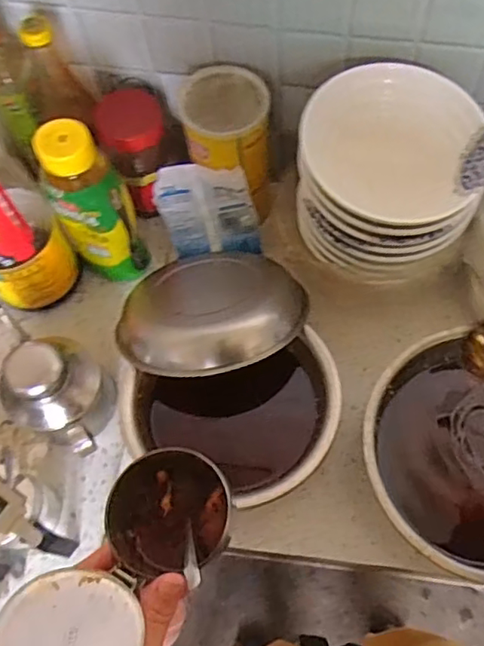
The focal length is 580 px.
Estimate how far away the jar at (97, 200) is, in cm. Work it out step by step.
Endpoints: (50, 120), (134, 279)
Actual span ≈ 21.1 cm
Apparent span = √((134 - 50)² + (279 - 120)²) = 180 px
Depth = focal length · actual span / apparent span = 580 · 21.1 / 180 = 68.0 cm
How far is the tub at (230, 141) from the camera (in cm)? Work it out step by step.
Endpoints: (260, 76), (260, 221)
Actual span ≈ 17.8 cm
Apparent span = 221 - 76 = 145 px
Depth = focal length · actual span / apparent span = 580 · 17.8 / 145 = 71.2 cm
